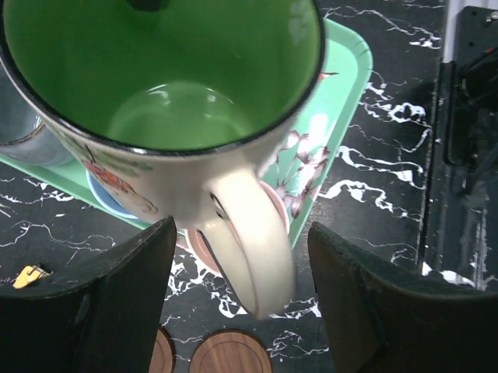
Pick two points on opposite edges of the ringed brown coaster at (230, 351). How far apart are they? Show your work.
Real size ≈ 7.6 cm
Edge pixels: (195, 351), (265, 351)
Size in the image = 265 - 195 = 70 px
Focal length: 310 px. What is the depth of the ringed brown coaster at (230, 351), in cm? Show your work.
Depth = focal length * real size / size in the image = 310 * 7.6 / 70 = 33.7 cm
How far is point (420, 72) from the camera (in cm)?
36.9
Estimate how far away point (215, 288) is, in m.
0.340
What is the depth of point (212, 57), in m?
0.165
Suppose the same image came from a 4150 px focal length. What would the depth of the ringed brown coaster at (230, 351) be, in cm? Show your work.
Depth = focal length * real size / size in the image = 4150 * 7.6 / 70 = 450.6 cm
